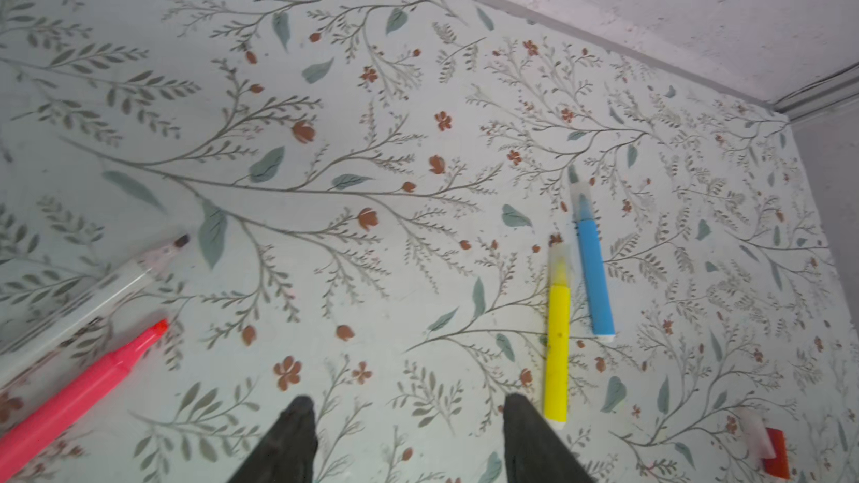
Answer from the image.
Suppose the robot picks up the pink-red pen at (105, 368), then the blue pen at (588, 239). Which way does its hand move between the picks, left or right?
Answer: right
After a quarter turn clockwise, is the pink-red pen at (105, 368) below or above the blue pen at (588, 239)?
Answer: above
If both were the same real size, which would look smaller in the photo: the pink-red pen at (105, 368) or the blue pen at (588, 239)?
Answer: the blue pen
